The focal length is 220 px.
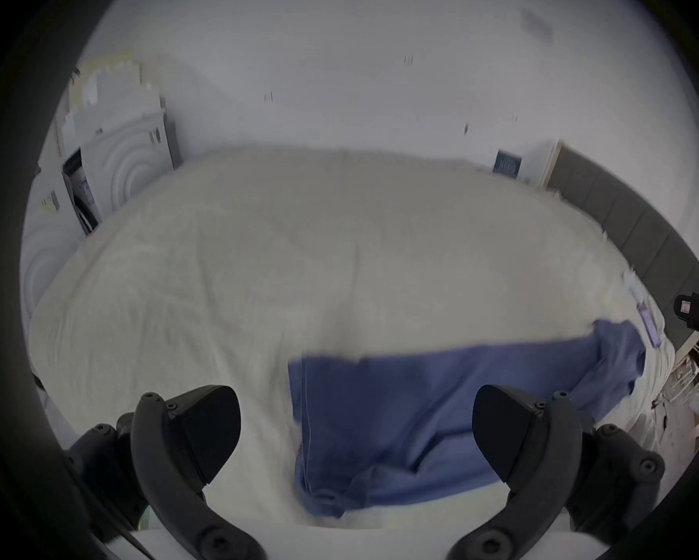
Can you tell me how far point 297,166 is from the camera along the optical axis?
665 mm

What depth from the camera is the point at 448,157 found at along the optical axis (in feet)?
3.137

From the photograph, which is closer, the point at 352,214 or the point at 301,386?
the point at 301,386

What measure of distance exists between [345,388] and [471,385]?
0.146 metres

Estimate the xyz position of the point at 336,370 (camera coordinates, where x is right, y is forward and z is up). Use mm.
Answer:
(-14, 224, -97)

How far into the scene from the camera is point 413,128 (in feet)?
2.868

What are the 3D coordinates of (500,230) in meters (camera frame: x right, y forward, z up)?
(0.365, 0.446, 0.119)

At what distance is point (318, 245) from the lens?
364mm

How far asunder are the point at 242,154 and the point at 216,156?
16.2 cm

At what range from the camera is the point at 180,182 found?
0.601 m

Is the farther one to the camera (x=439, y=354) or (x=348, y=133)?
(x=348, y=133)

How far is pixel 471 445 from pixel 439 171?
84.4 cm

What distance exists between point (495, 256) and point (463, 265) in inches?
3.81

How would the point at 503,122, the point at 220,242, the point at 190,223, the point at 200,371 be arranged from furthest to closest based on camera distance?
the point at 503,122 > the point at 190,223 > the point at 220,242 > the point at 200,371

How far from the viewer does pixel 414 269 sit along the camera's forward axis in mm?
338

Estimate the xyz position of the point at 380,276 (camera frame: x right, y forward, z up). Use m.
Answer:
(0.045, 0.325, 0.005)

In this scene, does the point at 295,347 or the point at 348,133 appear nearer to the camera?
the point at 295,347

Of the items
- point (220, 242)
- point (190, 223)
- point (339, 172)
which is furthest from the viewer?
point (339, 172)

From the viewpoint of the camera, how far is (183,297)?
10.73 inches

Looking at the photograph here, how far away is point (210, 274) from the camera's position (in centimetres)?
30.7

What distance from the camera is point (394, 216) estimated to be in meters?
0.440

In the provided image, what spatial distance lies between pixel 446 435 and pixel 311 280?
25.8cm

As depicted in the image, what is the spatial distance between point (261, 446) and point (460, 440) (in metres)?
0.199
